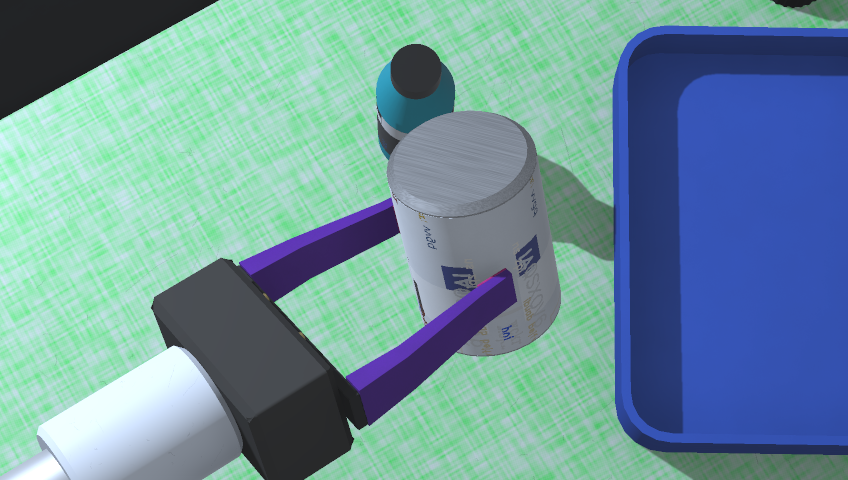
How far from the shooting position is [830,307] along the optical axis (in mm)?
1293

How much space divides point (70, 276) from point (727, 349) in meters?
0.418

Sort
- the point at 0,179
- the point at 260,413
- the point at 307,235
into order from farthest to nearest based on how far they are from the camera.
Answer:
1. the point at 0,179
2. the point at 307,235
3. the point at 260,413

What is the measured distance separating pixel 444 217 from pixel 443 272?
0.132 ft

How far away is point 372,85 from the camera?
133.0cm

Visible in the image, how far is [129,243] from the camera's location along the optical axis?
1.302 m

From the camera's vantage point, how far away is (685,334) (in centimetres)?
128.7

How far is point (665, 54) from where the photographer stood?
133.4cm

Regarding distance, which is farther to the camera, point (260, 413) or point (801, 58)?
point (801, 58)

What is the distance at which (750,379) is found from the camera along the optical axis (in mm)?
1281

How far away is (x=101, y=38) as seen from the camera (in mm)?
2128

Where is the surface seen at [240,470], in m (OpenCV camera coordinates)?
(-0.114, 0.143, 1.267)

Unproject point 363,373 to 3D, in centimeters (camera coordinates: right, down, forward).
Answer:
(-2.8, 6.3, 96.1)

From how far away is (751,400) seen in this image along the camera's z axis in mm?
1277

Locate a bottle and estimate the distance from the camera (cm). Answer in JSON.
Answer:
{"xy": [411, 93], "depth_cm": 119.2}

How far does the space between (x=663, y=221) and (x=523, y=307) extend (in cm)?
30.5

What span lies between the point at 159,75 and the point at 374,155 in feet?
0.494

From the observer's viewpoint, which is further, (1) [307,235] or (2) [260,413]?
(1) [307,235]
